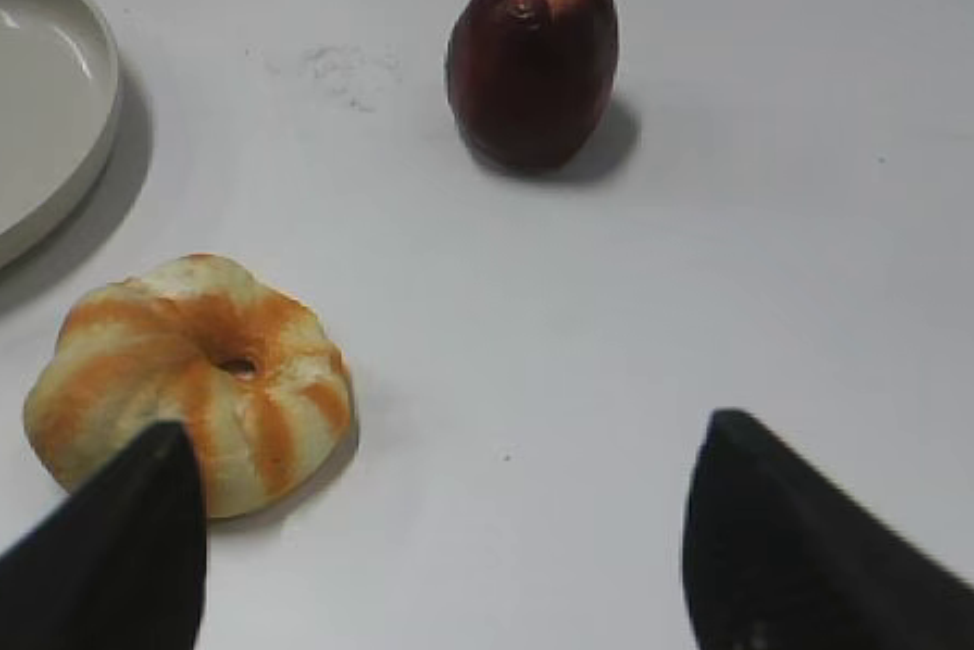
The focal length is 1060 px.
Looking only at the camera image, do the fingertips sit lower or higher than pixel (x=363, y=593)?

higher

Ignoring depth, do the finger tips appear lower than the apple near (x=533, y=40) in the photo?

yes

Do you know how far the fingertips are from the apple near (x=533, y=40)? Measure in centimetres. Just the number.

30.7

